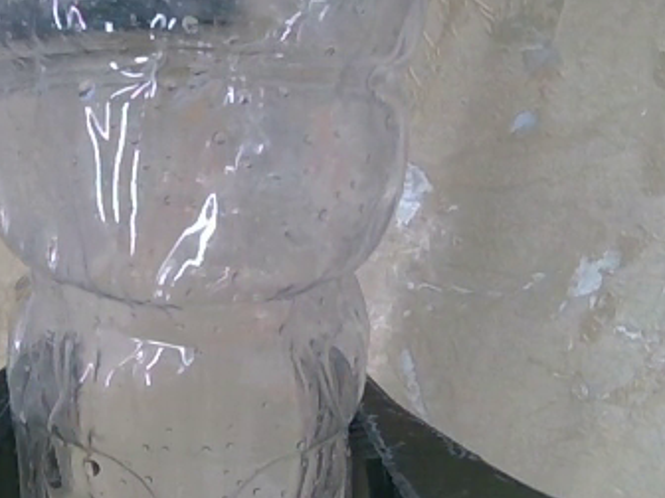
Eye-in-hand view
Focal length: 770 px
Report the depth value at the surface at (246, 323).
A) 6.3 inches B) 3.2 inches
B
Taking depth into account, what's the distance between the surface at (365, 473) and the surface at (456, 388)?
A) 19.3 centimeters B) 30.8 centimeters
A
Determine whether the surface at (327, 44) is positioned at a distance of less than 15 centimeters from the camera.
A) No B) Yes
B
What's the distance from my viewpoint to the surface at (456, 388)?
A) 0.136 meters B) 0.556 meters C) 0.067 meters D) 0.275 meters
D
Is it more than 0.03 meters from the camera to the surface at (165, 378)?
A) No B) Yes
B
